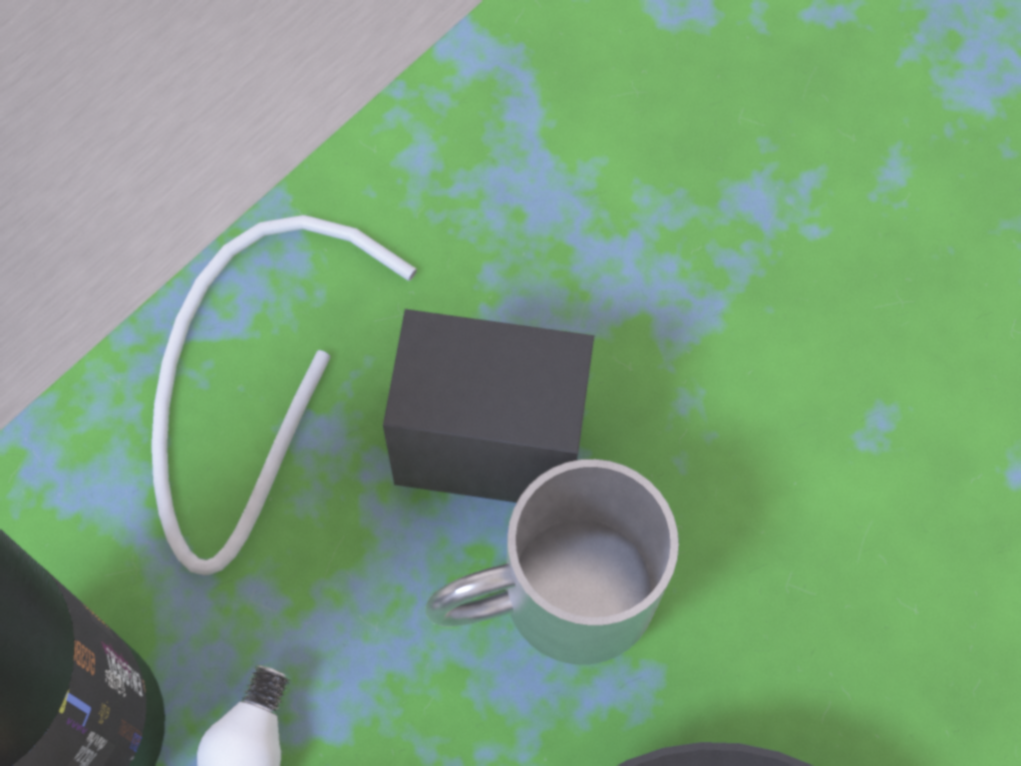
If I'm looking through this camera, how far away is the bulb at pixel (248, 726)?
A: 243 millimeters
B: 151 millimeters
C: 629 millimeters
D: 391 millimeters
C
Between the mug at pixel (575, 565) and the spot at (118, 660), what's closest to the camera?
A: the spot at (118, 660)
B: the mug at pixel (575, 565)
A
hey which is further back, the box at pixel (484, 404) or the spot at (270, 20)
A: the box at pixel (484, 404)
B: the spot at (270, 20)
B
